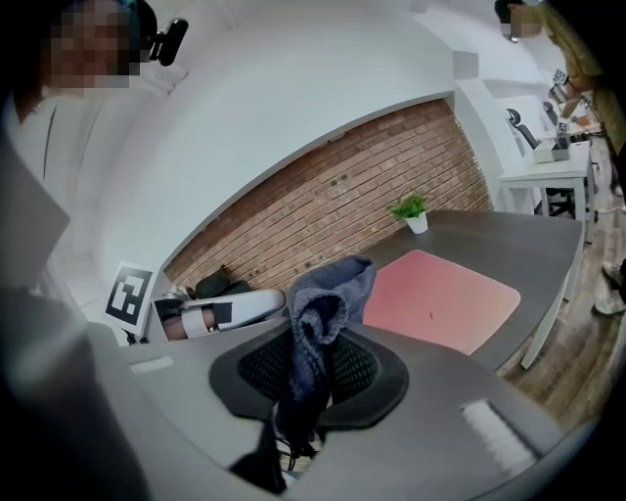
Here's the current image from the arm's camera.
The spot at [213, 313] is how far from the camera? 112 mm
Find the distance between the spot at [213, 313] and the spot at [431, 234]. 778 mm
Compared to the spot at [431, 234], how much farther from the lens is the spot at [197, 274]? 478 mm
